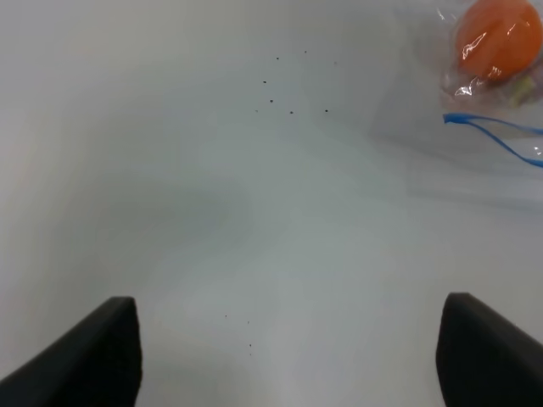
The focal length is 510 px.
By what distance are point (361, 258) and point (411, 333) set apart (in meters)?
0.068

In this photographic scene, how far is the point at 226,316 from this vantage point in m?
0.378

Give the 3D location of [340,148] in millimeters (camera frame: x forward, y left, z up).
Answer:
(449, -56, 51)

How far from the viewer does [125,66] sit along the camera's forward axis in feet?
1.565

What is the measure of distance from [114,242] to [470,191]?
29.6 centimetres

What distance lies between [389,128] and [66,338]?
401 mm

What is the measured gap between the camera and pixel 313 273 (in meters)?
0.397

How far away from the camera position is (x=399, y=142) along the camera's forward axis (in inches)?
18.00

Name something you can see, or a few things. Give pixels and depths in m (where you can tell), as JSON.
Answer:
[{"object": "desk", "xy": [170, 195], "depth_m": 0.425}, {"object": "orange fruit", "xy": [500, 43]}, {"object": "bag", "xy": [458, 83], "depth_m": 0.485}]

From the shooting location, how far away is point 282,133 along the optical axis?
1.483ft

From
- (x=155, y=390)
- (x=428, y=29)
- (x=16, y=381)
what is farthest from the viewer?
(x=428, y=29)

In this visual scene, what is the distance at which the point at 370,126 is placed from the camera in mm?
461

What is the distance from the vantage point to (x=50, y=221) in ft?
1.356

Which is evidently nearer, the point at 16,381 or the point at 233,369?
the point at 16,381

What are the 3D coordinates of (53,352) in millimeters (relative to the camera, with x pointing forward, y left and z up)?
(96, 41, -27)

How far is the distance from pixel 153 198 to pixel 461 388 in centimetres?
34.5

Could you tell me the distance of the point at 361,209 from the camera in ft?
1.396

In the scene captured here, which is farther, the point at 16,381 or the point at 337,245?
the point at 337,245
